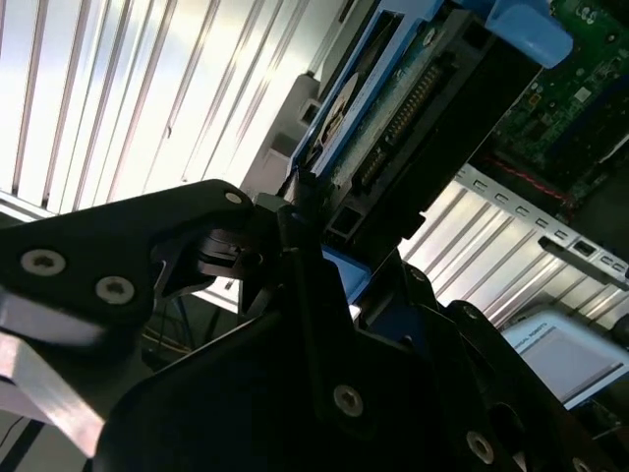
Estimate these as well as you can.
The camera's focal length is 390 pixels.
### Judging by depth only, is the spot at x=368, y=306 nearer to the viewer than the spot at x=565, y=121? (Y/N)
Y.

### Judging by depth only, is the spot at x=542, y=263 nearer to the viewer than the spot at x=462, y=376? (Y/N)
N.

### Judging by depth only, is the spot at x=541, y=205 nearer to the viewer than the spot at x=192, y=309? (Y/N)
Y.

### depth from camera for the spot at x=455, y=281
About 57.3 cm.

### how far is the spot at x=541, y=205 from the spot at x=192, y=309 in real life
About 154.3 cm.

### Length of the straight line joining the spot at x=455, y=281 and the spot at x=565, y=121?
About 25.4 cm.

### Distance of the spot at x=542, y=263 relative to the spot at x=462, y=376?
About 54.8 cm.

